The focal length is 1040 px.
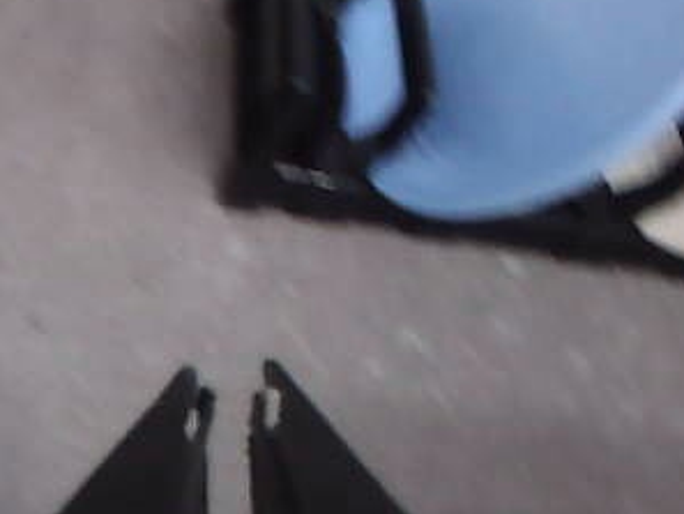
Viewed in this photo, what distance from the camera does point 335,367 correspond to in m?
0.400

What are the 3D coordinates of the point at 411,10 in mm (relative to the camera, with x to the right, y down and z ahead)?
(27, -96, 405)

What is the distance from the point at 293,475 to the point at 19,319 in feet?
0.919

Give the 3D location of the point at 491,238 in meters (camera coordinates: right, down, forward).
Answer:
(0.063, -0.008, 0.456)

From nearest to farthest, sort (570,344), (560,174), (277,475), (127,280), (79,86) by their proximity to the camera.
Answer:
(277,475)
(560,174)
(127,280)
(79,86)
(570,344)

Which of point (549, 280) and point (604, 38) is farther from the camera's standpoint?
point (549, 280)

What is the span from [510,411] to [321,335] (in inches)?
3.09

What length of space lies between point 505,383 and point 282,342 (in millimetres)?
92

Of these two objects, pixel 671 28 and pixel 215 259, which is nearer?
pixel 671 28

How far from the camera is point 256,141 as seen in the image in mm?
389

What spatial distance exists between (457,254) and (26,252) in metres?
0.181

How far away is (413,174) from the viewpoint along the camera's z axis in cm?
41.8

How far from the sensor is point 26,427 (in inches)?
13.46

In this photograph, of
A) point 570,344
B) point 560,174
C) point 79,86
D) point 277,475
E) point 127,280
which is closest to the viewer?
point 277,475

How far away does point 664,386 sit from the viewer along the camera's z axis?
17.96 inches

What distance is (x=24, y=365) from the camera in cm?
35.2

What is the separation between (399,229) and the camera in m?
0.442

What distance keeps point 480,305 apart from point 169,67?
16.5 cm

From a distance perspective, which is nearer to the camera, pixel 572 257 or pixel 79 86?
pixel 79 86

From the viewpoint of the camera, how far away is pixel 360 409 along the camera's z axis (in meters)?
0.395

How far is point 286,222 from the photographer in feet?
1.397

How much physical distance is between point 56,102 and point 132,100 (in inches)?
1.27

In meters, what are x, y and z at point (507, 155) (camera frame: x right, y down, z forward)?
(0.062, -0.039, 0.402)
